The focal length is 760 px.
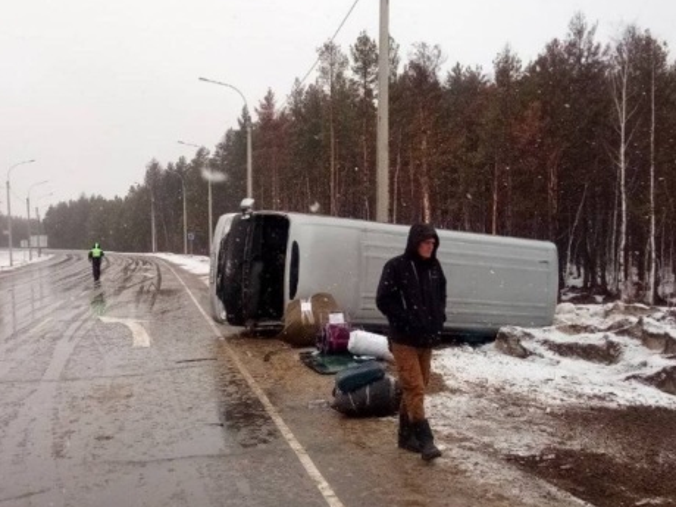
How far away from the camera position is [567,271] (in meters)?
49.1

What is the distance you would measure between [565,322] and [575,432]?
8505 millimetres

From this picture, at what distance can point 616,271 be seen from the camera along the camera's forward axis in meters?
38.6

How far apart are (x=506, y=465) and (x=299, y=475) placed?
171cm

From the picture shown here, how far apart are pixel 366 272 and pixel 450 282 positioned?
5.29 feet

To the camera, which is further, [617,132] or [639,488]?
[617,132]

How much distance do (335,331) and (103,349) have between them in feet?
13.5

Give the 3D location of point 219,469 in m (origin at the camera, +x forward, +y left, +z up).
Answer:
(5.90, 0.92, -1.69)

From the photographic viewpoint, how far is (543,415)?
8067mm

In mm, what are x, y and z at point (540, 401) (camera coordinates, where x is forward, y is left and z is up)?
(8749, -2315, -1702)

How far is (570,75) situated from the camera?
38.1 meters

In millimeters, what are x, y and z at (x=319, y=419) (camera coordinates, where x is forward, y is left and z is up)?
(7665, 187, -1678)

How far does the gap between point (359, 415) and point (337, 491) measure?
234cm

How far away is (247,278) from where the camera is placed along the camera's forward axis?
551 inches

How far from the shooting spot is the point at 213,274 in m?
14.5

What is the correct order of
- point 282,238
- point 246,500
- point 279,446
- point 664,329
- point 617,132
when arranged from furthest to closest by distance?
point 617,132 > point 282,238 > point 664,329 > point 279,446 > point 246,500

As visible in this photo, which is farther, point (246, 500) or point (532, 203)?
point (532, 203)

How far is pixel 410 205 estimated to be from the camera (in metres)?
43.8

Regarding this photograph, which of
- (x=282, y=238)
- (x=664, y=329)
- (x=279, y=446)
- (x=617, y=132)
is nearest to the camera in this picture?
(x=279, y=446)

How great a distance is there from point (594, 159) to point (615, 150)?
269cm

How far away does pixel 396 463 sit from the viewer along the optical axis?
20.0 ft

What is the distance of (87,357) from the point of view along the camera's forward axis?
11569mm

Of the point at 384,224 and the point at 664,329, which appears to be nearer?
the point at 664,329
